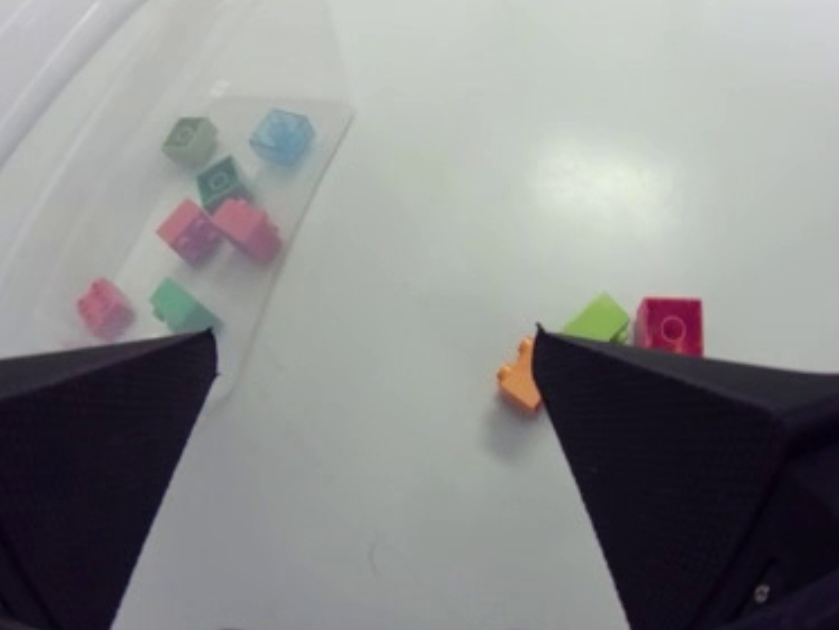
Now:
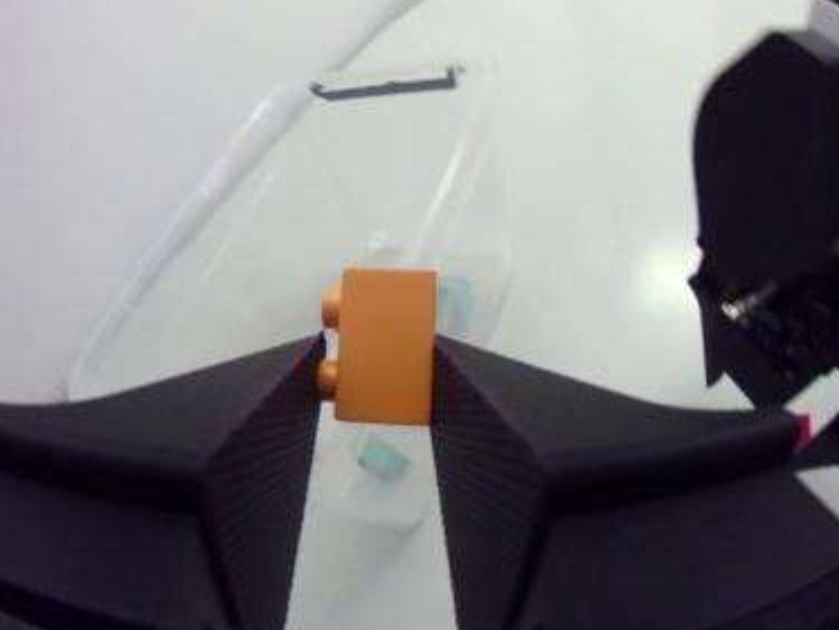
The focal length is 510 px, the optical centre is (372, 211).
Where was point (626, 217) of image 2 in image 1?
[486, 63]
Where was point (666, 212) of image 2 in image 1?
[534, 61]
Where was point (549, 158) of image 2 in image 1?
[410, 5]
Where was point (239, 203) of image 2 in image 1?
[52, 36]
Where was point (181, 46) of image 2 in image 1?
out of view
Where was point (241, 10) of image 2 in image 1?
out of view
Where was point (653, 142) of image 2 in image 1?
out of view
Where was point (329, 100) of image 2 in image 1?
out of view
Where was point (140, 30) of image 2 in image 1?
out of view
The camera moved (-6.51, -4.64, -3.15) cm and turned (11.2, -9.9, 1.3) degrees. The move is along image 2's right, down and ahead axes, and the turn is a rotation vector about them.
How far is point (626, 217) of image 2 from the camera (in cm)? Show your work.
Match in image 1: (486, 63)
Lens distortion: too large to triangulate
Depth by eye ≈ 38.5 cm
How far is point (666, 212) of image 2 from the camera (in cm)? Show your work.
Match in image 1: (534, 61)
Lens distortion: too large to triangulate
Depth by eye ≈ 36.9 cm
